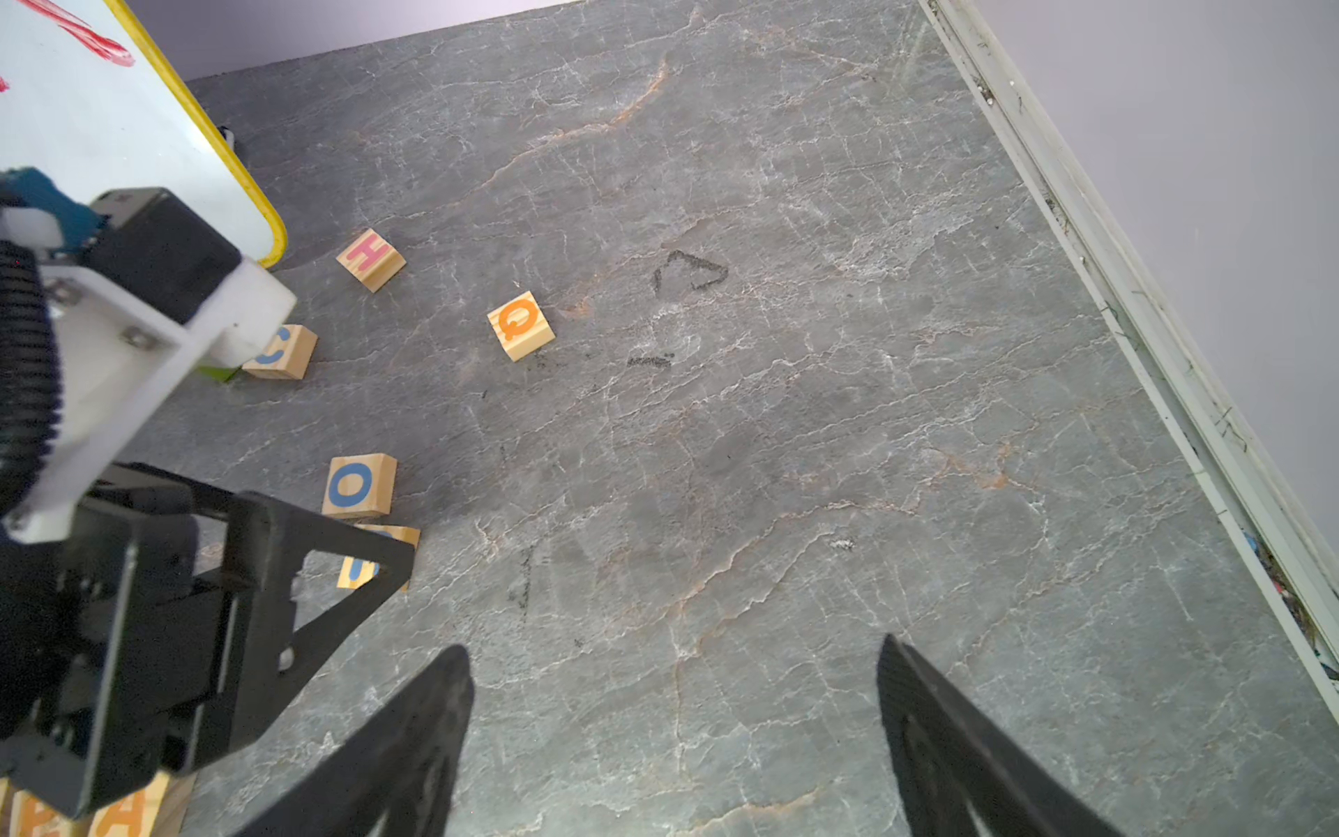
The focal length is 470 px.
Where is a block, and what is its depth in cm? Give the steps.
Position in the image: (518, 321)
Opposite edges: (507, 303), (534, 350)
Span in the image = sqrt((534 - 507)**2 + (350 - 303)**2) = 54 px
Real span ~ 3.3 cm
Distance from the camera = focal length * real span / span in the image = 470 * 3.3 / 54 = 28.7 cm
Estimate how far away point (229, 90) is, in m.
0.411
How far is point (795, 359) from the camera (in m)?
0.282
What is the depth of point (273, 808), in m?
0.061
